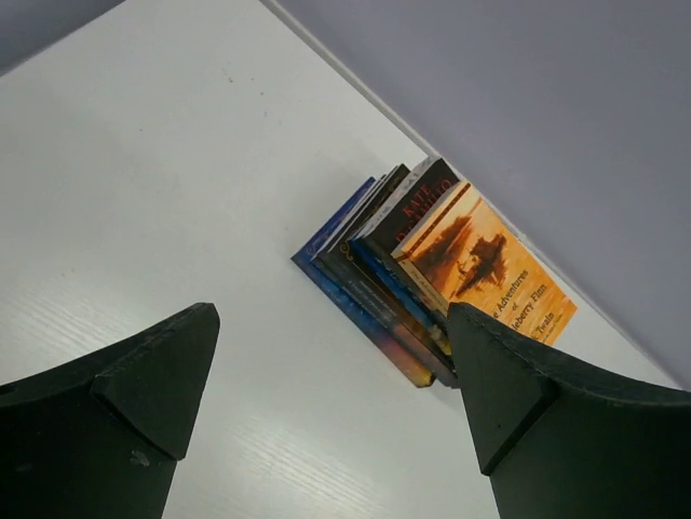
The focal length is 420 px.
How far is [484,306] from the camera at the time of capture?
1.247 ft

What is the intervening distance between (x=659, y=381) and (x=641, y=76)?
55.6 centimetres

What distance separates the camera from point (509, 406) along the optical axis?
97 mm

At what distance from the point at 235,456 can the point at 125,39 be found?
0.427 meters

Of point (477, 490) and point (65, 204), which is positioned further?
point (477, 490)

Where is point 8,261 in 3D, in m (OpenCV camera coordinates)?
(-0.268, -0.004, 0.329)

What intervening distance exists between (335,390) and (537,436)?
36.5 cm

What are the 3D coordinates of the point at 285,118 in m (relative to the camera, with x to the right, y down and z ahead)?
(-0.075, -0.176, 0.504)

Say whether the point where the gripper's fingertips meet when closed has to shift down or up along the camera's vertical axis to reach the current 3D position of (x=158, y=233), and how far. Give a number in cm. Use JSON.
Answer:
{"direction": "up", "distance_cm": 4.7}

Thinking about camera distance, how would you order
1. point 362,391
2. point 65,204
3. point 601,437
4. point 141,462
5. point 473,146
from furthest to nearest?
point 473,146 → point 362,391 → point 65,204 → point 141,462 → point 601,437

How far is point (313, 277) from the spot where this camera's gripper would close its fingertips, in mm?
304

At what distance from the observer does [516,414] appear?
93 mm

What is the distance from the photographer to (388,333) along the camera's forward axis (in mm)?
451

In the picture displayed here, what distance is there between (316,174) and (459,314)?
15.36 inches

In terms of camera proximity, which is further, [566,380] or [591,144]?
[591,144]

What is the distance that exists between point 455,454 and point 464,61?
1.525ft

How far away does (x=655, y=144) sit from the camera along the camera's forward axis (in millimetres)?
478

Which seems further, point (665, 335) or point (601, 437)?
point (665, 335)

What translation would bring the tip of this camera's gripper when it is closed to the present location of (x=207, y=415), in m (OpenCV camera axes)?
(-0.117, 0.114, 0.217)

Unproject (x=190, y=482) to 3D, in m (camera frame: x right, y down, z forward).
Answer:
(-0.130, 0.178, 0.344)

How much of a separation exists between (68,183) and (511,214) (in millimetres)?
581

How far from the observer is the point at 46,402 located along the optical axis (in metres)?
0.067

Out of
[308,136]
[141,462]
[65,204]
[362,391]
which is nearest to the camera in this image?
[141,462]

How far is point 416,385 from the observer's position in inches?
18.90

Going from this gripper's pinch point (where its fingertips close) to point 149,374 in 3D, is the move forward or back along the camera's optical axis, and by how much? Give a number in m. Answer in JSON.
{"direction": "back", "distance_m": 0.049}

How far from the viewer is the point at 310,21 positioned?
0.564 m

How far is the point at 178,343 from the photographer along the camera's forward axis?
11.8cm
